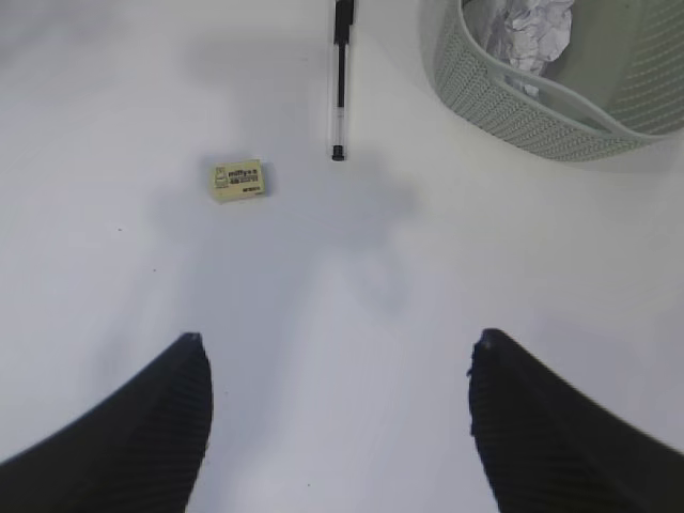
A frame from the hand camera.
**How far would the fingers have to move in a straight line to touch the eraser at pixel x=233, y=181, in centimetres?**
22.7

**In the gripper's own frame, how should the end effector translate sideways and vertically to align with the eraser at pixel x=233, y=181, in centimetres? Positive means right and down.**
-6.2, 3.1

